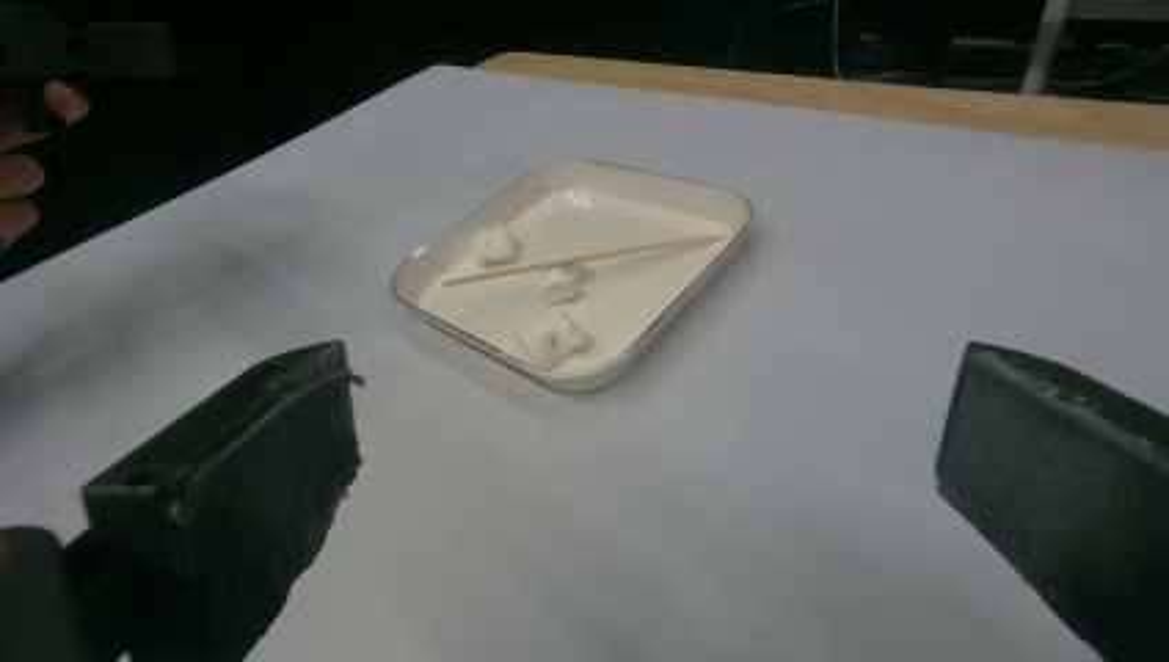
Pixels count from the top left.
(1) Quick check: width of the white marshmallow @ x=550, y=337?
Solution: Roughly 2.4 cm
(2) checking depth order, the thin wooden stick @ x=687, y=241 or the tray @ x=583, y=205 nearer the camera?
Solution: The thin wooden stick
(3) How far from the camera would you say the white marshmallow @ x=550, y=337 is?
Solution: Roughly 26.2 cm
